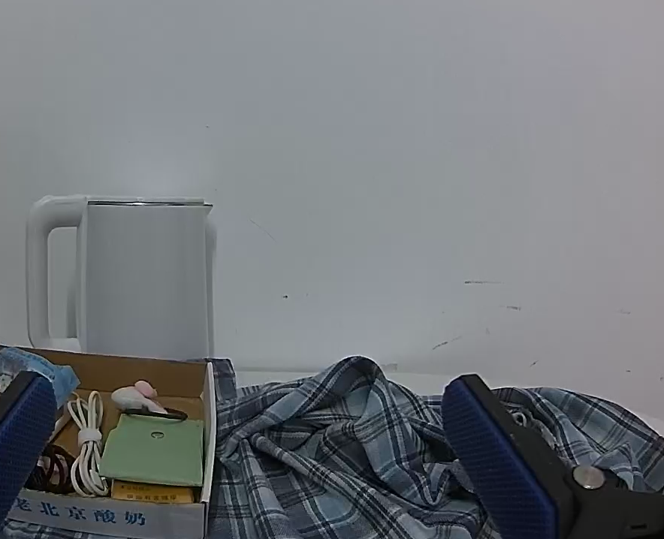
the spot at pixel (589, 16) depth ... 577 millimeters
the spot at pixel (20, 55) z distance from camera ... 448 millimeters
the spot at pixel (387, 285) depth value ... 583 millimeters
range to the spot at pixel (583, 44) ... 582 millimeters
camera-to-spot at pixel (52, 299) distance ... 513 millimeters
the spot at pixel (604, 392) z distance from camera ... 685 millimeters
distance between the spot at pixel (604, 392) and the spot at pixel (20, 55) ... 1033 millimeters
